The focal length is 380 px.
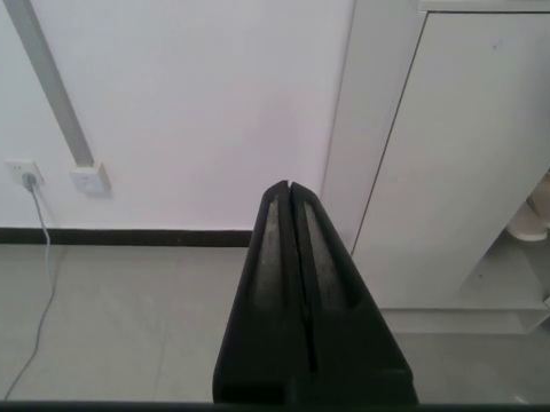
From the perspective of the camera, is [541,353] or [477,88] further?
[541,353]

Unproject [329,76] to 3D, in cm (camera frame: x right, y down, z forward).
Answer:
(8.4, -20.6, 59.7)

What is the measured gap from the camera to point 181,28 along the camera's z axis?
0.54 m

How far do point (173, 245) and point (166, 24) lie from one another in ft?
1.61

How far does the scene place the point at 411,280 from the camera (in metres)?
0.62

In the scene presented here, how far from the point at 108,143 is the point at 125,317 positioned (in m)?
0.36

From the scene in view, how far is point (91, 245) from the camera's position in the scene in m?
0.85

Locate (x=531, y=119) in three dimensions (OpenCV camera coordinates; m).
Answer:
(0.265, -0.090, 0.397)

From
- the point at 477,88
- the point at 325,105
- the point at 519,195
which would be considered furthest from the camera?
the point at 325,105

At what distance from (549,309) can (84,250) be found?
3.161ft

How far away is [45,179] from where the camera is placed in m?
0.72

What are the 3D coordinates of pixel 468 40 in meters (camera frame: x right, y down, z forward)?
(0.168, -0.145, 0.332)

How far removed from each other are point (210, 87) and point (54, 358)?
59.3 cm

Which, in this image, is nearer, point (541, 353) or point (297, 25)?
point (297, 25)

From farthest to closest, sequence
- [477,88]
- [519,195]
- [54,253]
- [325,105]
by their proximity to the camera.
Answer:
[54,253]
[325,105]
[519,195]
[477,88]

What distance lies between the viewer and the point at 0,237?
0.82m

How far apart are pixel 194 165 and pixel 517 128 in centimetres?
51.5

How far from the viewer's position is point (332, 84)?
1.987ft

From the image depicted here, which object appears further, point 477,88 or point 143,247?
point 143,247

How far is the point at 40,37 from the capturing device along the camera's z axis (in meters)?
0.53

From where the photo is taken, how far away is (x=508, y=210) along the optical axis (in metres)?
0.50

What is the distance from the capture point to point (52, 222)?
0.80 metres

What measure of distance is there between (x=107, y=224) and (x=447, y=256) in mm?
682
